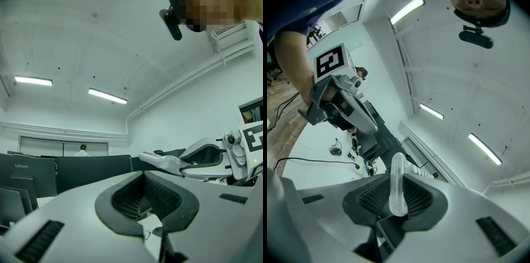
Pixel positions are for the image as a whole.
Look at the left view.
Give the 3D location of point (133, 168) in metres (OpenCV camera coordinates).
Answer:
(0.005, 0.194, 0.419)

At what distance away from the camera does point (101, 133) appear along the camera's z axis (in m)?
3.190

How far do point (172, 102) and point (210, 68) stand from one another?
145.1 cm

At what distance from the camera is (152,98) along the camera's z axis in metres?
2.728

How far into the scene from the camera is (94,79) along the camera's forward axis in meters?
2.373

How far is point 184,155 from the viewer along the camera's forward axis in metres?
0.152

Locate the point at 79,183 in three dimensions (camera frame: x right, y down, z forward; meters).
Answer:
(-0.423, 0.413, 0.582)

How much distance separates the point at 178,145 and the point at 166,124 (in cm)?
74.1

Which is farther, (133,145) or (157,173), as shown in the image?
(133,145)

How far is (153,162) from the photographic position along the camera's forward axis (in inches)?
7.37

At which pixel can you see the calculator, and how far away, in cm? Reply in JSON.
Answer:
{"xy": [158, 158], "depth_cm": 17.4}

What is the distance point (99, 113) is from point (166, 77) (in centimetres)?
293.0

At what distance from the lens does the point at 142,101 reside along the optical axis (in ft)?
11.355

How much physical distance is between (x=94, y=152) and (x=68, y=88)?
2615 mm

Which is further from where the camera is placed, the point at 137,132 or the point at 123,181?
the point at 137,132

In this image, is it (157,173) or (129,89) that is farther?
(129,89)

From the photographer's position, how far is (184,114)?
2097 millimetres

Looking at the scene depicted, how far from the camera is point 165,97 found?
268.1cm
